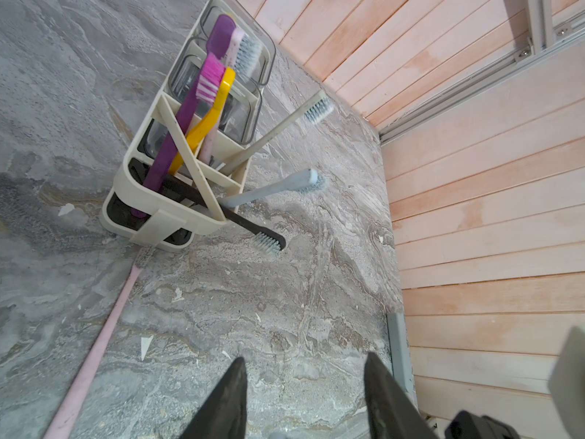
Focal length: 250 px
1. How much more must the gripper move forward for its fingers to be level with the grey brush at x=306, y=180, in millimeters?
Approximately 76 mm.
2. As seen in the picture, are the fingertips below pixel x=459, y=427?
No.
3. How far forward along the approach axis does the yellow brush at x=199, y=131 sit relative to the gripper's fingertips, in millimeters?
It's 113 mm.
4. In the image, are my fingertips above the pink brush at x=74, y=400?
Yes.
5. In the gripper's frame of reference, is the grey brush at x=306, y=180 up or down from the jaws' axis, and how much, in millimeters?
The up/down offset of the grey brush at x=306, y=180 from the tool axis, in the gripper frame, is 45 mm up.
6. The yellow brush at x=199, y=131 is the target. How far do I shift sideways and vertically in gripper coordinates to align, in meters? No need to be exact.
The sideways and vertical offset from the gripper's axis to the yellow brush at x=199, y=131 is 0.07 m left and 0.07 m up.
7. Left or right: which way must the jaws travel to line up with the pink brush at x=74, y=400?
Left for the pink brush at x=74, y=400.
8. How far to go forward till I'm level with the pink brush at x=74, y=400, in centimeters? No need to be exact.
5 cm more.
